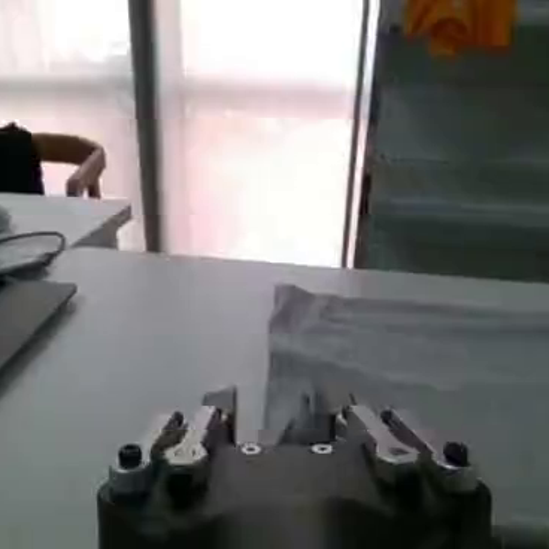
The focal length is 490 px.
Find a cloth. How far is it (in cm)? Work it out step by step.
Pixel: (479, 32)
Endpoints: (403, 28), (512, 28)
Size in pixels = 512 - 403 = 109 px
Actual size ≈ 18.3 cm
Distance from the camera = focal length × actual size / size in pixels = 490 × 18.3 / 109 = 82.3 cm
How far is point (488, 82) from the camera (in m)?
1.218
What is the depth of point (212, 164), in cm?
166.2
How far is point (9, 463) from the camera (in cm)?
26.6
